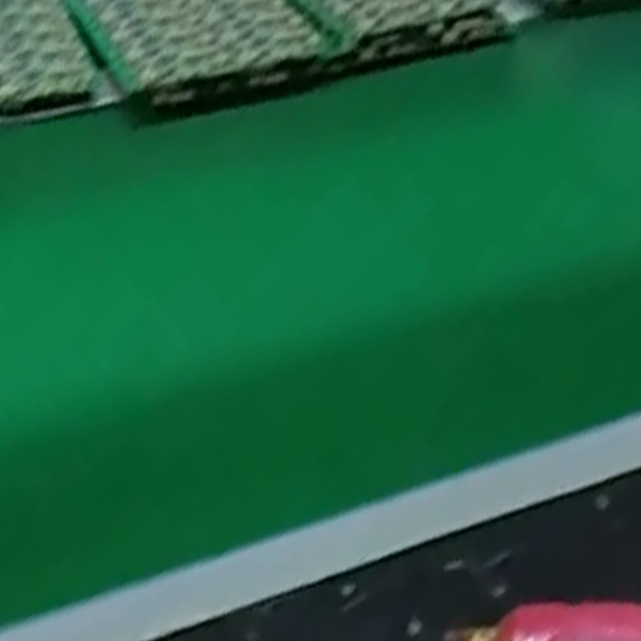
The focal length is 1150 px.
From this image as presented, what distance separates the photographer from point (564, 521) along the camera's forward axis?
0.537 metres

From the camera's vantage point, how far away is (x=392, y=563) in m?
0.518

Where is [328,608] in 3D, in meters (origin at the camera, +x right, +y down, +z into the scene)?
(0.004, 0.126, 0.499)

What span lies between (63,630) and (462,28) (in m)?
0.582

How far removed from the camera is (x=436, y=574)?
1.700ft

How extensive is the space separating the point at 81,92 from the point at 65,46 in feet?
0.174

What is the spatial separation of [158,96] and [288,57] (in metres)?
0.099

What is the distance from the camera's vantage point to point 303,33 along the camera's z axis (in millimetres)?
847

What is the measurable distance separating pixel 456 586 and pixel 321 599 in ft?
0.204

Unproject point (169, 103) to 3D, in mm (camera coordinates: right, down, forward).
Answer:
(-108, -154, 815)

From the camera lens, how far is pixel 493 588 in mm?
518

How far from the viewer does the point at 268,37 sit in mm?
842

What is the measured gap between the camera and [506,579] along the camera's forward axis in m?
0.520

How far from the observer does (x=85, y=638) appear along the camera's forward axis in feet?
1.588

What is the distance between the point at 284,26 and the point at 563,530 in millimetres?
470

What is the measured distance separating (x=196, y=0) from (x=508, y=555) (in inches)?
20.98

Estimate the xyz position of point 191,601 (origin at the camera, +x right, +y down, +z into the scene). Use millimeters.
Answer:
(-57, 125, 506)

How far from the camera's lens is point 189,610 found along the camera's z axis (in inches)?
19.75
